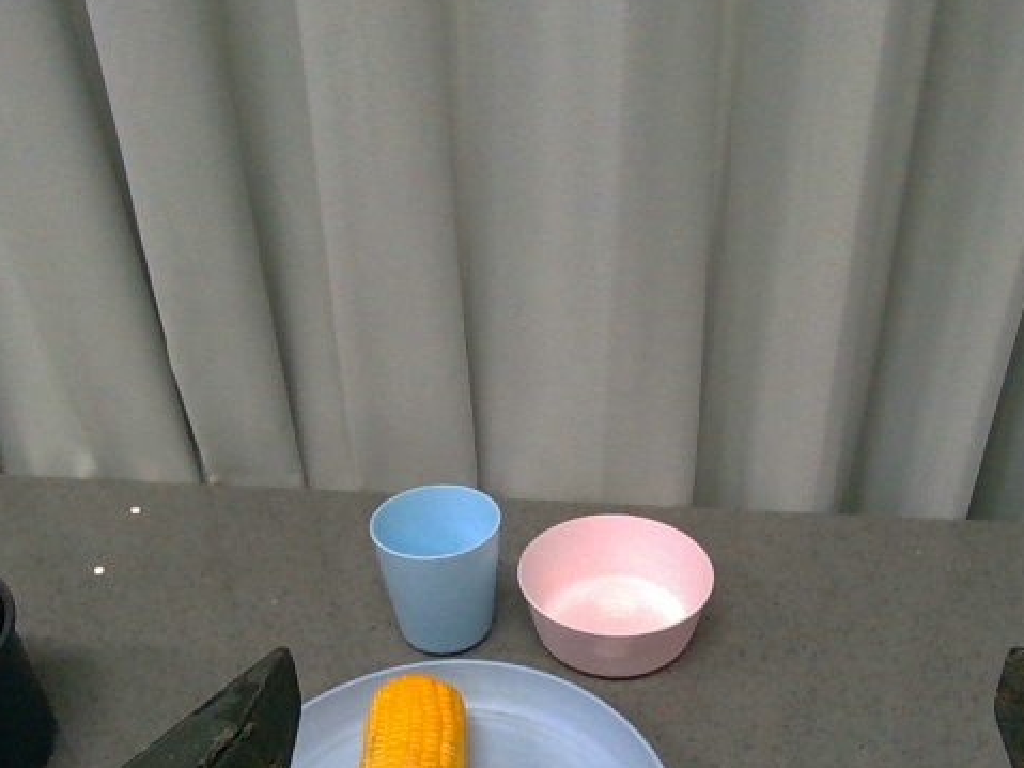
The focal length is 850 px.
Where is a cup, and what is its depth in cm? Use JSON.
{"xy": [435, 533], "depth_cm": 54.5}
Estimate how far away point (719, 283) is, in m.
0.607
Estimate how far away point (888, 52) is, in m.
0.497
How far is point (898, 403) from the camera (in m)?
0.647
